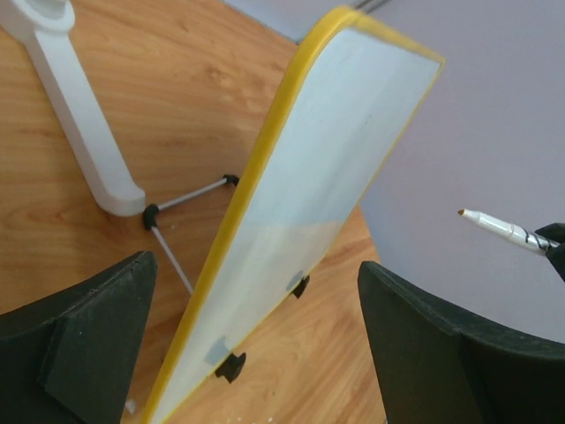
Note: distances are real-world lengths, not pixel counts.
the point at [562, 183] distance from the point at [475, 370]:
78.6 cm
the point at [309, 152] distance from the point at [58, 211]:
20.3 cm
the point at [358, 70] distance from the point at [545, 140]:
69.4 cm
range to the point at [545, 140]:
70.9 cm
